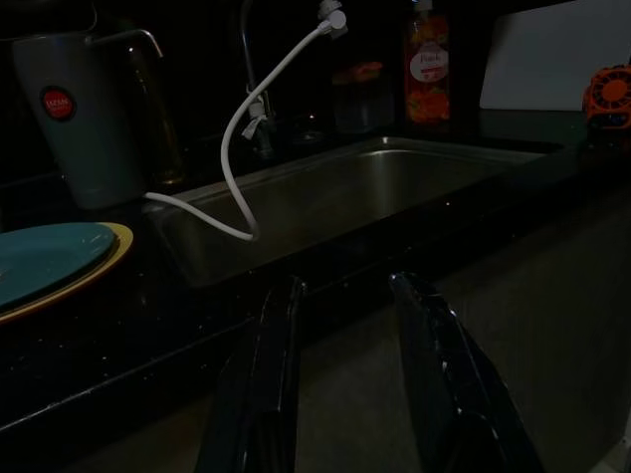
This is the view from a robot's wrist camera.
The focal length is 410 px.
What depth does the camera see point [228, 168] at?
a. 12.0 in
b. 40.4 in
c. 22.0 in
c
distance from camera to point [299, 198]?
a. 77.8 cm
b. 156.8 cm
a
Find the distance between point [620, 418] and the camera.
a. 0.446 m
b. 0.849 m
b
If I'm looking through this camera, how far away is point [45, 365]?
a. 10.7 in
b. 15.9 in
a
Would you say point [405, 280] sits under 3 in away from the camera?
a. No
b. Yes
a
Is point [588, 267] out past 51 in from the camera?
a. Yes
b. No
b
